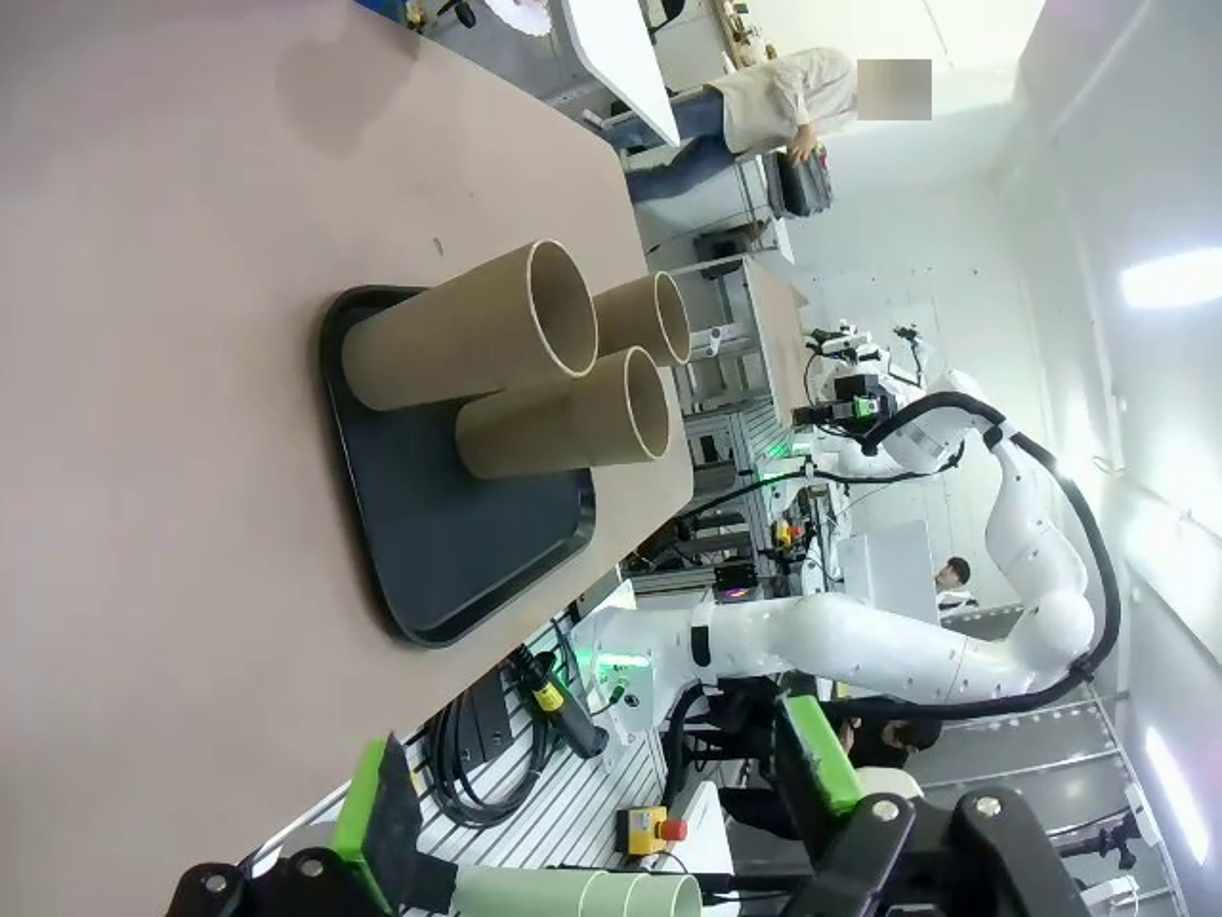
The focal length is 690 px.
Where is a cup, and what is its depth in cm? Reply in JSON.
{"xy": [510, 323], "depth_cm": 37.6}
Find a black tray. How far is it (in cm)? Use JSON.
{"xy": [455, 543], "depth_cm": 52.1}
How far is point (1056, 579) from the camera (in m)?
0.755
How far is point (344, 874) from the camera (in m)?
0.085
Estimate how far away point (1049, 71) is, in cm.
268.3
